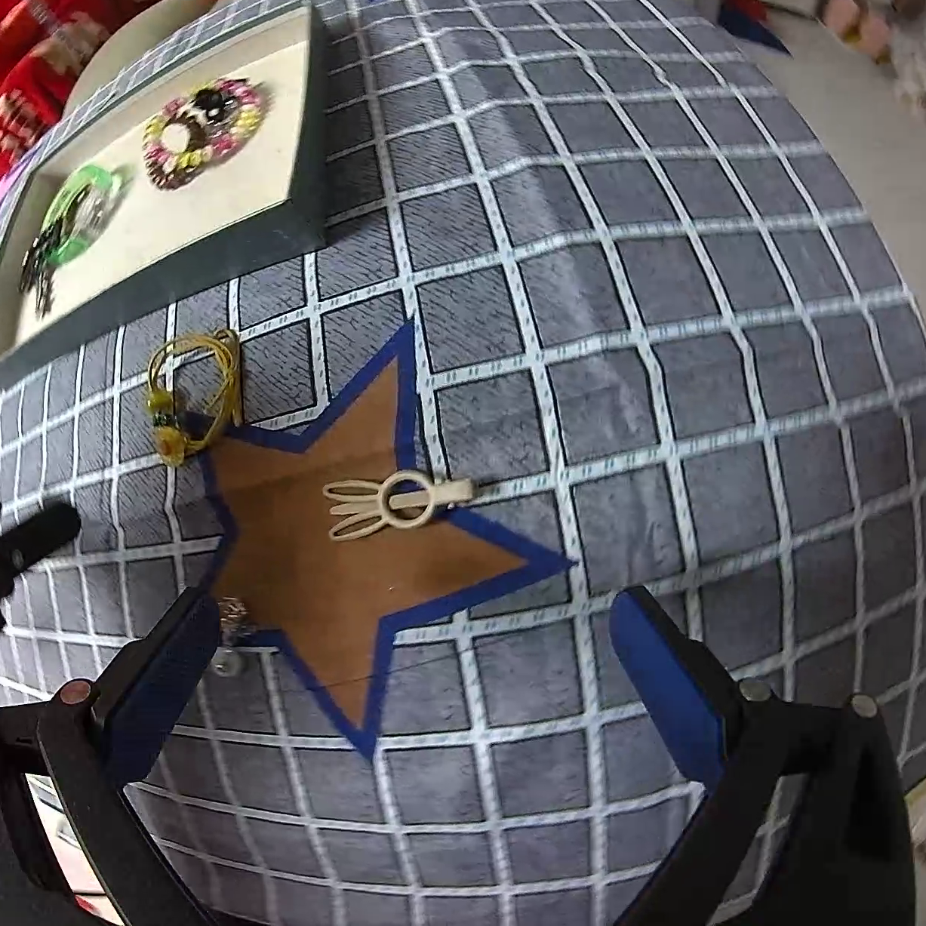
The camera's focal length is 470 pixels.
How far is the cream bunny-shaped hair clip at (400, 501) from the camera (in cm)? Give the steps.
Real size ≈ 1.9 cm
Opposite edges: (395, 472), (405, 529)
Apparent size = √((405 - 395)² + (529 - 472)²) = 58 px
Depth = focal length × real size / apparent size = 470 × 1.9 / 58 = 15.4 cm
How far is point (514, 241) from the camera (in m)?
0.162
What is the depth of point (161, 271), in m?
0.171
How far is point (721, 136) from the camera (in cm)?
14.3
